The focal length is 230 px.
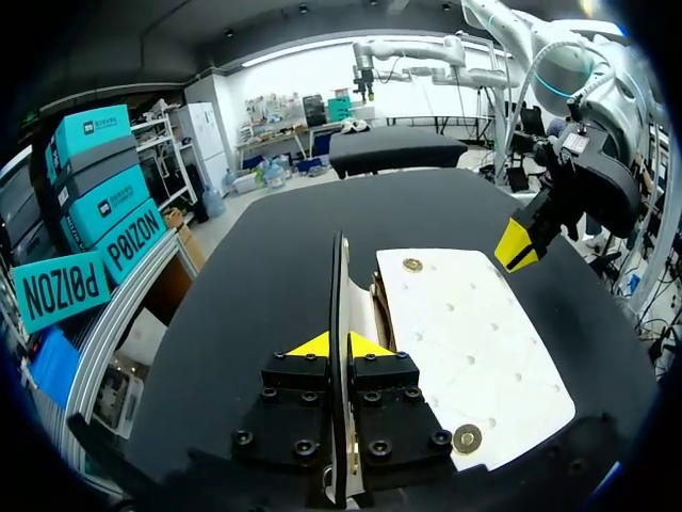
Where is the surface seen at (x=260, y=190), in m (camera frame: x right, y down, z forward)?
(-1.325, -1.058, 3.478)

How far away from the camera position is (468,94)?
3106 millimetres

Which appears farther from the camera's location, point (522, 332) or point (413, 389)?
point (522, 332)

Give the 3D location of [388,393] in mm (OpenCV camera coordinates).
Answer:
(17, 51, 70)

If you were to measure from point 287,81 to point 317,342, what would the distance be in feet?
16.420

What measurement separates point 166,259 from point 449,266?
87.7cm

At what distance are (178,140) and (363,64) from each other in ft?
10.520

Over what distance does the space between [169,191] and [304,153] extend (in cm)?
252.7

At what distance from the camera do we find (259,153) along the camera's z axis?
402.4 centimetres

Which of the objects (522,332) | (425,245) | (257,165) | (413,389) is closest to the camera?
(413,389)

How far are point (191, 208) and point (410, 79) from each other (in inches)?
133.88

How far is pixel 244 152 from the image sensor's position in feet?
13.099

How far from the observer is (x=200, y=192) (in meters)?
2.961

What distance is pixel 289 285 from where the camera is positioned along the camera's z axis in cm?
31.8

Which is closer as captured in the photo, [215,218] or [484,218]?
[484,218]

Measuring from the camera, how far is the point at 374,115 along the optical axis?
370.8 cm

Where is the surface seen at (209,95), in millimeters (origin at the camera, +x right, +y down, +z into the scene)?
(-2506, -3034, 2962)

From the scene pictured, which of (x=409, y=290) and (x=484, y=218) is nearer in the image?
(x=409, y=290)

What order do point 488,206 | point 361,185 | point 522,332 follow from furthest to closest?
point 361,185
point 488,206
point 522,332

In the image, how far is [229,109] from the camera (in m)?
3.516

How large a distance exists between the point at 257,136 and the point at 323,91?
1.642m

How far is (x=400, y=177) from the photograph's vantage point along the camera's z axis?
61.4 centimetres

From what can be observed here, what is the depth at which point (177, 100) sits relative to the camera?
8.941 ft
